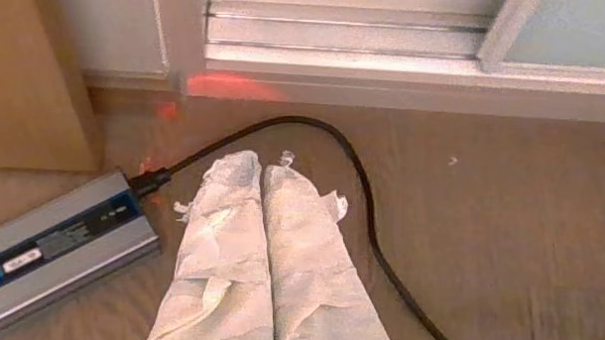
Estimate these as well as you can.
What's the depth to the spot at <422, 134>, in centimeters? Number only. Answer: 88.7
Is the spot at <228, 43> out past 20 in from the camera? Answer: yes
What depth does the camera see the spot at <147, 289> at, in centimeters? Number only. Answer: 74.4
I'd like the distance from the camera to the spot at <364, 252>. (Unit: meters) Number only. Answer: 0.795
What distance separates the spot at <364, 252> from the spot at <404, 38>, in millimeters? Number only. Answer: 281
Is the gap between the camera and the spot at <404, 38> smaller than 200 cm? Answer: yes
